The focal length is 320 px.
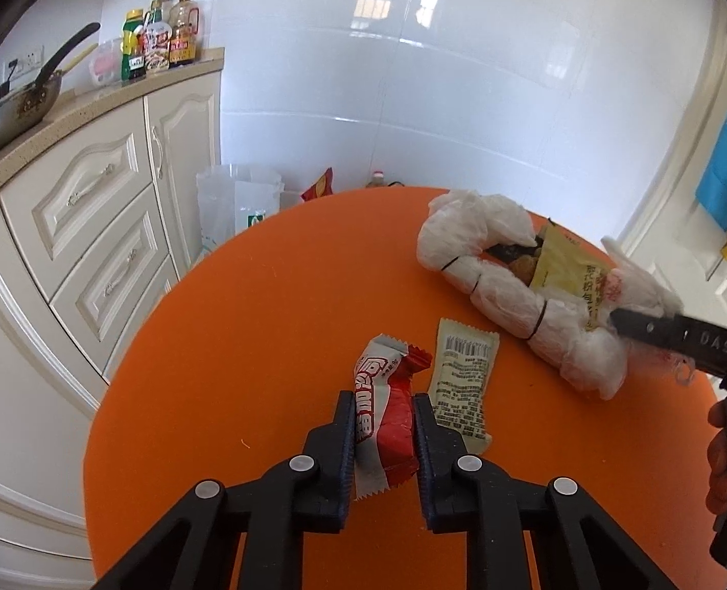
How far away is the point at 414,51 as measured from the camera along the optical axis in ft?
2.228

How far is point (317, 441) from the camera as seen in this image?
0.272 ft

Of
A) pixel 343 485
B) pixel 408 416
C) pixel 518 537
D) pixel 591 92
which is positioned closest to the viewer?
pixel 518 537

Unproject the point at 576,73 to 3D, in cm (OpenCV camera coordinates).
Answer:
(59.6, -65.4, 59.3)

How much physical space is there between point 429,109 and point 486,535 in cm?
96.9

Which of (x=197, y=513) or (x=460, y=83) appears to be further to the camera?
(x=460, y=83)

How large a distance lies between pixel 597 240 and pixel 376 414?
1251mm

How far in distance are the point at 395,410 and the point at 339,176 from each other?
1.005m

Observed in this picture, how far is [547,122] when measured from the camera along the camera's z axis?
0.732 meters

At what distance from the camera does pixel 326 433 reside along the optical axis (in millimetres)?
86

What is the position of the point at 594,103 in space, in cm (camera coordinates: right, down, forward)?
(68.0, -59.3, 63.6)

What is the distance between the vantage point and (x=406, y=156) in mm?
921

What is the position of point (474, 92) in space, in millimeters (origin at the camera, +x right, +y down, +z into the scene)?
(306, -582, 731)

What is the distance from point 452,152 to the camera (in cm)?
88.1

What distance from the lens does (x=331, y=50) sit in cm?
70.6

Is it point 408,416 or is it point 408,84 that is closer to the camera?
point 408,416

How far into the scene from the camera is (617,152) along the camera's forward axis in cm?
71.1

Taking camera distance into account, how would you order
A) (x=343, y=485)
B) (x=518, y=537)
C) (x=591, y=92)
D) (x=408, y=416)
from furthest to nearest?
(x=591, y=92) > (x=408, y=416) > (x=343, y=485) > (x=518, y=537)

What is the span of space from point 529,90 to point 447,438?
979mm

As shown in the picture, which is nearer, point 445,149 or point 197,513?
point 197,513

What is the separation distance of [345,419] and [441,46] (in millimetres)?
937

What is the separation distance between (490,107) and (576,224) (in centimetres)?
53.0

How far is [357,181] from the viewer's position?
1007 millimetres
